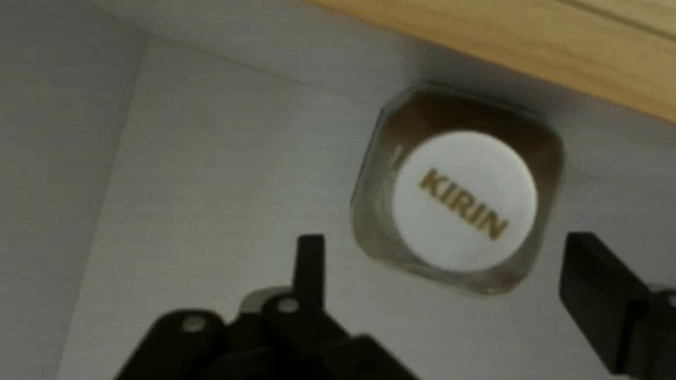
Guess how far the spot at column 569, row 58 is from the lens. 12.1 centimetres
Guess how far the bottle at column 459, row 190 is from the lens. 11.8 centimetres
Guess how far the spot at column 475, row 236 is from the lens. 11.7 centimetres
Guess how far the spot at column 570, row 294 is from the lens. 16.0 centimetres
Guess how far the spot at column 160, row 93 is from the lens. 39.9 centimetres
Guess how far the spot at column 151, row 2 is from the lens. 21.6 centimetres
